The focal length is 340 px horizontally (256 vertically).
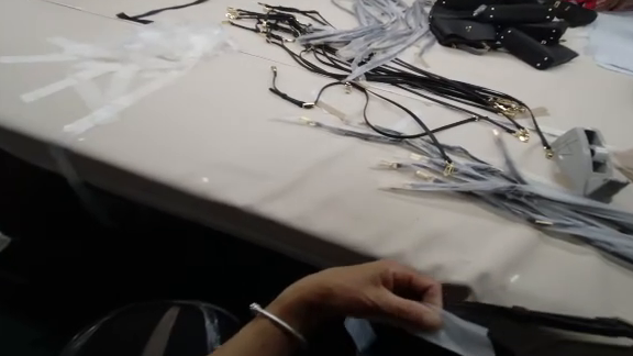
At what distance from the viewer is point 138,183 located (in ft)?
2.446

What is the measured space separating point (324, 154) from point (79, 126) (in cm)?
54.6

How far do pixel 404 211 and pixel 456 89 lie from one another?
535 mm

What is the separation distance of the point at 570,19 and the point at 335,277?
5.698ft

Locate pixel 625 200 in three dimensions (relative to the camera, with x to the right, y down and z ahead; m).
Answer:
(0.664, 0.065, 0.687)

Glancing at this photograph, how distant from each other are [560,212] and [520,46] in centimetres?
84.1

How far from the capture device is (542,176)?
70.4cm

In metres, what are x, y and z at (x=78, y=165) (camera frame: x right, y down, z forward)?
(-0.504, -0.048, 0.797)

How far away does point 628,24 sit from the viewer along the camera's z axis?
4.299ft

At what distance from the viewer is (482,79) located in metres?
0.949

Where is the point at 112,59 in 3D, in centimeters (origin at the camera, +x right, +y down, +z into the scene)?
(-55.9, -43.6, 92.3)

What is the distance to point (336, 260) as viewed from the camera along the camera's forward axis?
0.661m

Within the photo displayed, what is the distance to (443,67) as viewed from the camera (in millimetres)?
997

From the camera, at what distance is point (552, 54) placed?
97.1 cm

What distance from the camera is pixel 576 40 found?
1245 mm

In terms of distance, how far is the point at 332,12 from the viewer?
3.852ft
